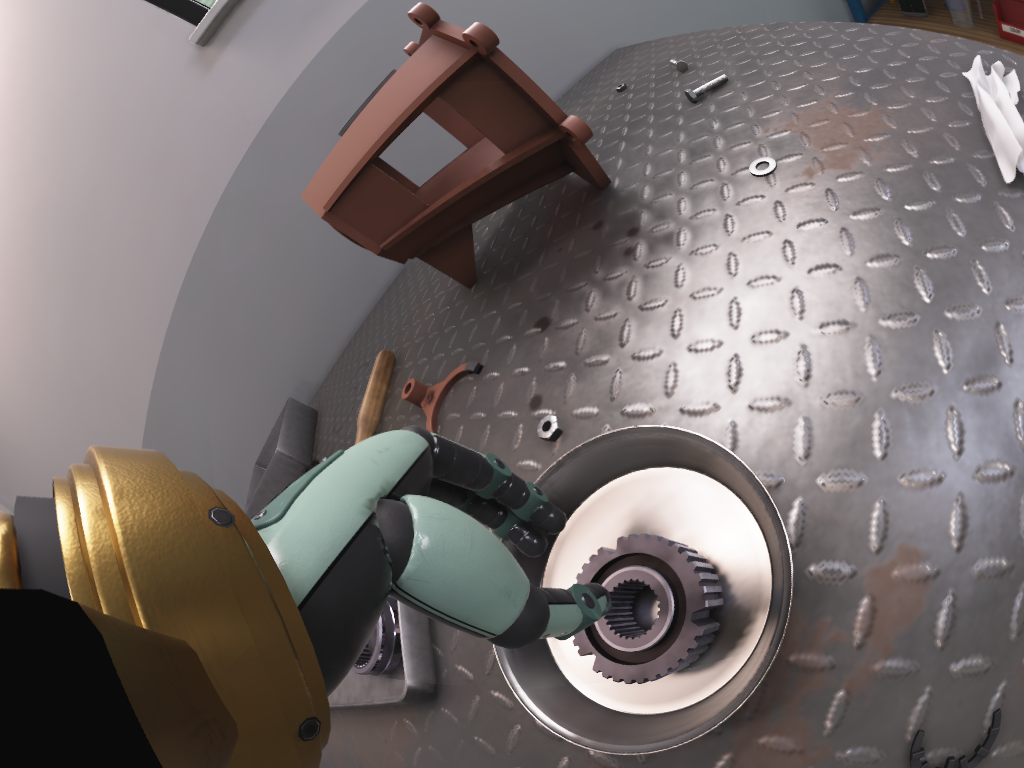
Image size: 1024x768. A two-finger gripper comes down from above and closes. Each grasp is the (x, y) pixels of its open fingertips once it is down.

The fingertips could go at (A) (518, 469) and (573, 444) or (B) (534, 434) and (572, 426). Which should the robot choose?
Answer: B

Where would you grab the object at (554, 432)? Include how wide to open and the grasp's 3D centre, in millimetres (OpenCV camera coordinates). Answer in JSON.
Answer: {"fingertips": [[538, 455], [567, 404]], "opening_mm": 41, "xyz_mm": [29, 32, 268]}

